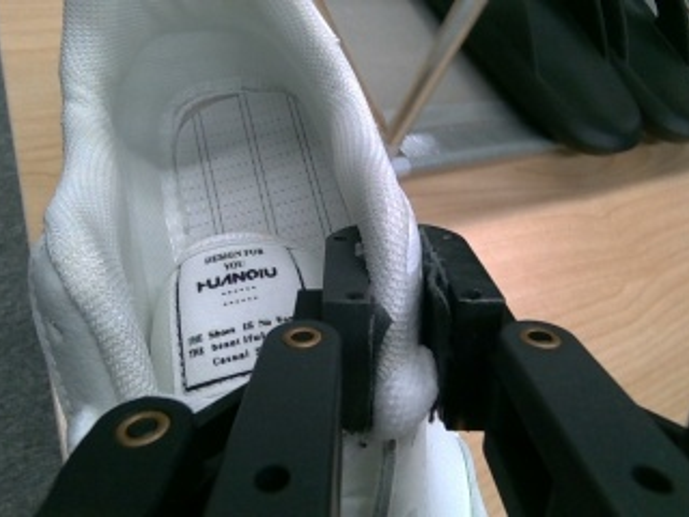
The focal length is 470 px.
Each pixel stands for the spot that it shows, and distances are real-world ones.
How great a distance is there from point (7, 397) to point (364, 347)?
33.71 inches

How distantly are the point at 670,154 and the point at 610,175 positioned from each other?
0.083 metres

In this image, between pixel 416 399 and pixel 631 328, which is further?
pixel 631 328

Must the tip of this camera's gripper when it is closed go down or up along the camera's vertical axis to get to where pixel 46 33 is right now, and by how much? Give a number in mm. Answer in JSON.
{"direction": "up", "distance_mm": 120}

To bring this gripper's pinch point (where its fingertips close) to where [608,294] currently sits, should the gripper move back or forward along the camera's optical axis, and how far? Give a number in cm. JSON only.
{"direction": "forward", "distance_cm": 17.7}

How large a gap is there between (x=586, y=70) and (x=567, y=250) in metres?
0.133

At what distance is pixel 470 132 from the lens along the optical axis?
30.2cm

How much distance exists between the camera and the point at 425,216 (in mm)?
269

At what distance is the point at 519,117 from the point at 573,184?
6.0 cm

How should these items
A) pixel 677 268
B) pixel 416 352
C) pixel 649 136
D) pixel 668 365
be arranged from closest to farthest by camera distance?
pixel 416 352
pixel 668 365
pixel 677 268
pixel 649 136

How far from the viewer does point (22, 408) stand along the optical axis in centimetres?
72.2

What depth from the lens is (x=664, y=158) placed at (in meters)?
0.371

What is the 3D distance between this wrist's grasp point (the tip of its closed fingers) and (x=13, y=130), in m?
0.203

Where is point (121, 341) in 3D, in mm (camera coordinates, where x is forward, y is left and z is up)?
(96, 46, -17)

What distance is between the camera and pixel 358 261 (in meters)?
0.095

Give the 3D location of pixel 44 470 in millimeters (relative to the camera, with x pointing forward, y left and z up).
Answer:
(698, 452, -319)

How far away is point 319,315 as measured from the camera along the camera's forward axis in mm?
85

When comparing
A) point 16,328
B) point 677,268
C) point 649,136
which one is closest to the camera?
point 677,268

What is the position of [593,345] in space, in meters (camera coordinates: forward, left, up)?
(0.267, -0.143, -0.050)

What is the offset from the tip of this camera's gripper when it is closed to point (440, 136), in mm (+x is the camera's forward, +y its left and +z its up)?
(179, -50, 78)

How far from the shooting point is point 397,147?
0.789 feet

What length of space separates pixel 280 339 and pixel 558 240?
26.6cm

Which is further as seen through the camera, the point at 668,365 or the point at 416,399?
the point at 668,365

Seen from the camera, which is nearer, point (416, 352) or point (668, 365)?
point (416, 352)

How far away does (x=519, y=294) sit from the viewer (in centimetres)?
26.7

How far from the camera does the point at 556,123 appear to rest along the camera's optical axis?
30.3 cm

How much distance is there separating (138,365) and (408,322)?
56mm
